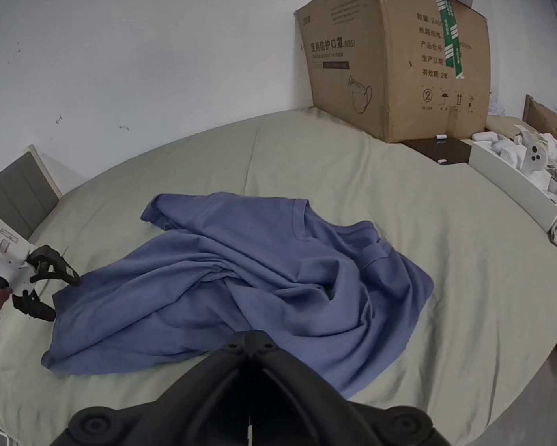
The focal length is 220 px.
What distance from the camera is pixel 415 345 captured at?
181 mm

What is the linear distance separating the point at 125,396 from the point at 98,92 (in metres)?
1.199

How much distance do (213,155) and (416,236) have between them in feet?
1.935

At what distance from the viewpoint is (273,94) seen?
0.977m

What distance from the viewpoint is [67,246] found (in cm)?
42.4

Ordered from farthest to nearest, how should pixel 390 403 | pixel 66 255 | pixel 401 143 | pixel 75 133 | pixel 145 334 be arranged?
pixel 75 133 → pixel 401 143 → pixel 66 255 → pixel 145 334 → pixel 390 403

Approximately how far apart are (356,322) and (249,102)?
3.432 feet

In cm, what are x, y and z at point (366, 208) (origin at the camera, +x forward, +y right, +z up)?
(35.6, 14.6, 2.5)

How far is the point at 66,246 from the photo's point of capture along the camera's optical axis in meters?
0.422

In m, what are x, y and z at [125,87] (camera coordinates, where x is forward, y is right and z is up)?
(0.749, -0.674, 0.653)

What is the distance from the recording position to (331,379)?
15.7 centimetres

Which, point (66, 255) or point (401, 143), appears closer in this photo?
point (66, 255)

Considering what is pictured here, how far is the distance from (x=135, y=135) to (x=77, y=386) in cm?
108.4

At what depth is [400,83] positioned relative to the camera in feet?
1.546

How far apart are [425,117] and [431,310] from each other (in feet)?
1.938

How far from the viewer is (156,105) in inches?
33.60

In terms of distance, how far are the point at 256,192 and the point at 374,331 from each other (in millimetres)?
327

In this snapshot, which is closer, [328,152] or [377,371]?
[377,371]

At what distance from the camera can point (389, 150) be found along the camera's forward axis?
52.9 centimetres

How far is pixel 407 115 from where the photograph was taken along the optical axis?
0.532m

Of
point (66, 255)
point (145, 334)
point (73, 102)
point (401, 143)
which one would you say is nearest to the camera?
point (145, 334)

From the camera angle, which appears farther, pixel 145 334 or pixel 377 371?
pixel 145 334

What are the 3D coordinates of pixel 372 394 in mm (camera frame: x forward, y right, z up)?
(154, 92, -152)
